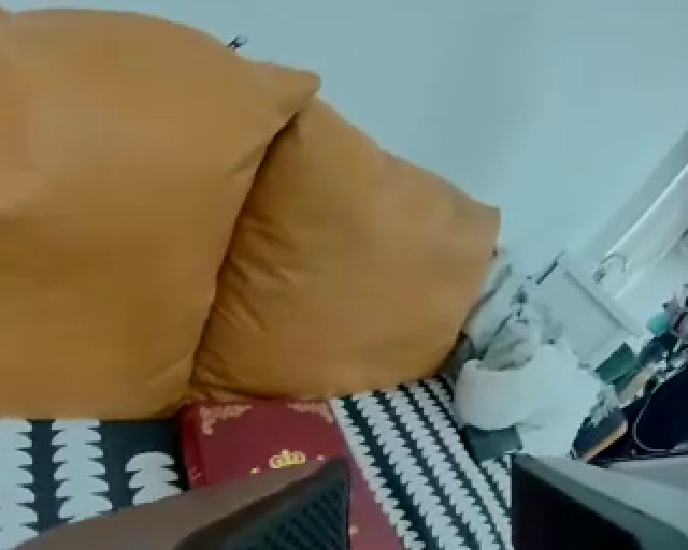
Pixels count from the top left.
Which is closest to the camera between the surface at (583, 61) and the surface at (297, 542)? The surface at (297, 542).
Could you figure out which of the surface at (289, 445) and the surface at (684, 407) is farther away? The surface at (684, 407).
Give me the depth of the surface at (463, 503). 40.8 cm.
How far off is the surface at (671, 398) from whoever took this picture? 75.0 cm.
i need the depth for the surface at (613, 426) 67.5 cm.
